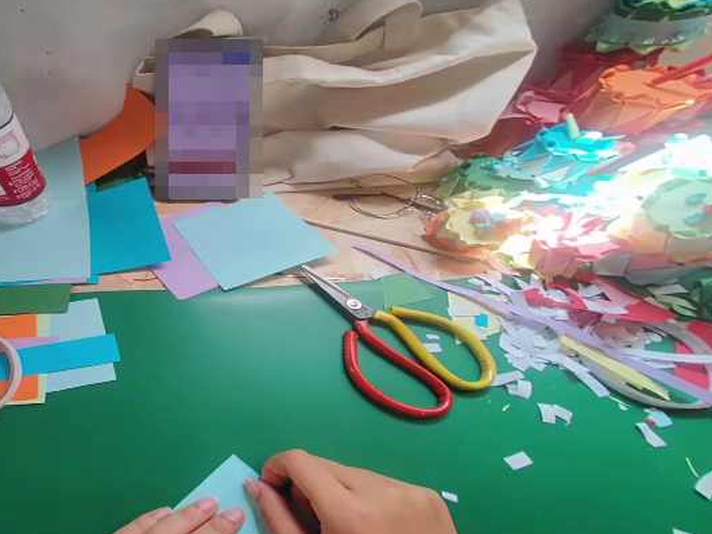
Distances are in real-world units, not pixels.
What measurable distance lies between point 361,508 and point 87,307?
232mm

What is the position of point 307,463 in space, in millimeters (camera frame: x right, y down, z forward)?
(-25, 141, 244)

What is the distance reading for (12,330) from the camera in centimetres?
25.1

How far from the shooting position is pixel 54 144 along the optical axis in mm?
365

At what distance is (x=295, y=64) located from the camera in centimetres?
35.7

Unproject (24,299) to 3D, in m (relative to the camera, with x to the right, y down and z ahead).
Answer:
(-0.245, 0.035, 0.269)

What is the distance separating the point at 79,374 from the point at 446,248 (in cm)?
32.9

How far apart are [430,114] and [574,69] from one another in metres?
0.141

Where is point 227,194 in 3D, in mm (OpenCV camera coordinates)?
(-115, -93, 407)

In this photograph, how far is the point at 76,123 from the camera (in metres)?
0.359

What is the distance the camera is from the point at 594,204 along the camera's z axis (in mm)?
443

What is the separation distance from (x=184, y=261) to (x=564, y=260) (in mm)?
282

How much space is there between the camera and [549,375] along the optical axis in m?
0.382

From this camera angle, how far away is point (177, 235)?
359 mm

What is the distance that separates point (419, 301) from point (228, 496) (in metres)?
0.230

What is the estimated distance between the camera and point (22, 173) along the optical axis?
26.5cm

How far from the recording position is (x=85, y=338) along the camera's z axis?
27.1 centimetres

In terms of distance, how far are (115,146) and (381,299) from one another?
29.2 cm
